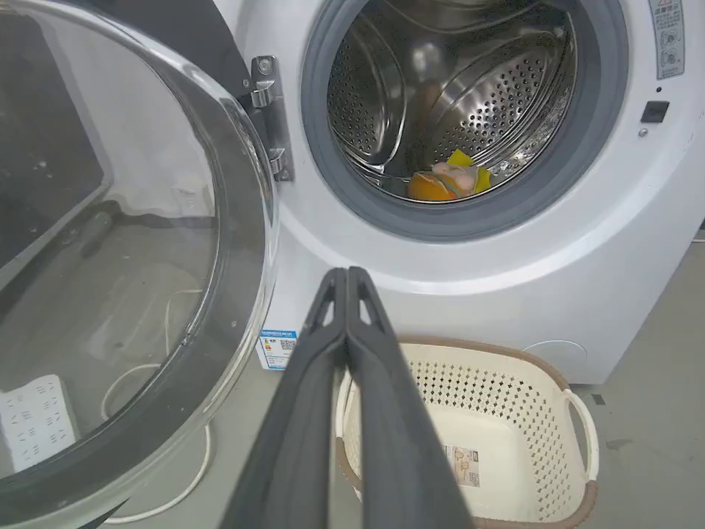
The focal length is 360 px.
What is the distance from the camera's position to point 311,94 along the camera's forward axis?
390 mm

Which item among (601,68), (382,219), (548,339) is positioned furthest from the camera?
(548,339)

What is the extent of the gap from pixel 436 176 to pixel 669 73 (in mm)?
371

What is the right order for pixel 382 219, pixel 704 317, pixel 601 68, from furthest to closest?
1. pixel 704 317
2. pixel 382 219
3. pixel 601 68

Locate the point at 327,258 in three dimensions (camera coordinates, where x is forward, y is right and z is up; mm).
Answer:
(507, -35, 7)

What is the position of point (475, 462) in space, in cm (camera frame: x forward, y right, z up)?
(55.8, 19.0, -30.6)

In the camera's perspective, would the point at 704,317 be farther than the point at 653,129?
Yes

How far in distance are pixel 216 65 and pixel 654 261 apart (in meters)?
0.552

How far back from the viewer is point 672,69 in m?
0.337

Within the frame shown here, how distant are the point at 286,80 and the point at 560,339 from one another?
1.747 ft

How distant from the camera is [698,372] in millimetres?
652

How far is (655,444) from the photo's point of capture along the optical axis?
1.839ft

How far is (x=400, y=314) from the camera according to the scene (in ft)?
1.829

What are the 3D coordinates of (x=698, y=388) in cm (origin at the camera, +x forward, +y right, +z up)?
(62.7, 62.5, -22.5)

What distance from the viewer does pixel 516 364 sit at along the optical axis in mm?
542

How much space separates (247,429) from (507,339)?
1.515 ft

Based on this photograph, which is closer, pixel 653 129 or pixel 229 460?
pixel 653 129

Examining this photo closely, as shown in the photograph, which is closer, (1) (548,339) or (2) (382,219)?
(2) (382,219)

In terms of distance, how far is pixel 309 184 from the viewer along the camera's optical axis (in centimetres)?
45.8

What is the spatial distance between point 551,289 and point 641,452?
0.323 meters

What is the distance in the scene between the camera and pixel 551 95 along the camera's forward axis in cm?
63.1

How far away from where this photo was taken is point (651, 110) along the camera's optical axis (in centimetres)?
36.3

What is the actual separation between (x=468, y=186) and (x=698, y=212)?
1.051 ft
